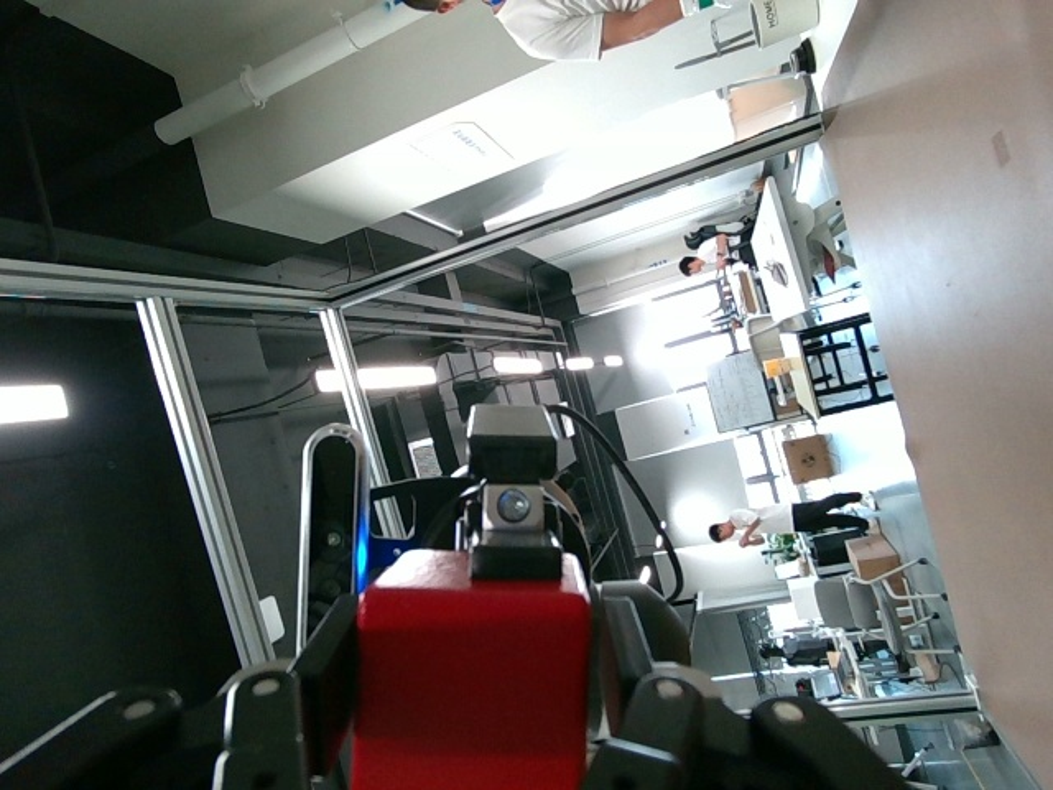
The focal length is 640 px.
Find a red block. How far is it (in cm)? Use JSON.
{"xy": [473, 692], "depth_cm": 13.7}
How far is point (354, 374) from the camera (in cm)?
159.8
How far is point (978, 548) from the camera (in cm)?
97.0
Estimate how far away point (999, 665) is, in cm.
102.8
